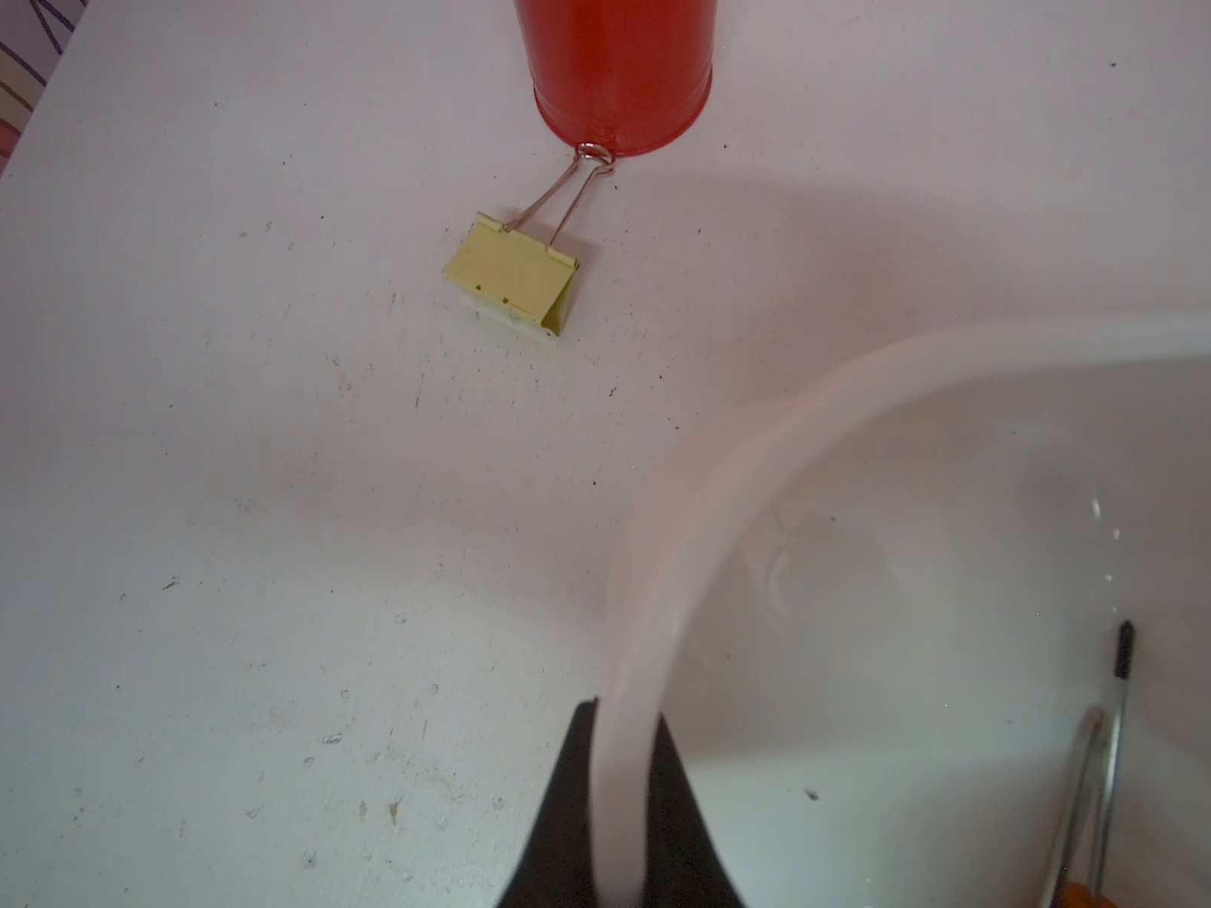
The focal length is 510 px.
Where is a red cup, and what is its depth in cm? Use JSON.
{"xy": [617, 54], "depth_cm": 21.0}
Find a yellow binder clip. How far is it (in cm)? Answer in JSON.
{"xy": [512, 269], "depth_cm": 21.4}
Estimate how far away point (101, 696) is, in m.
0.209
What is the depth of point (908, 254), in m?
0.227
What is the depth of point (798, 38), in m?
0.261
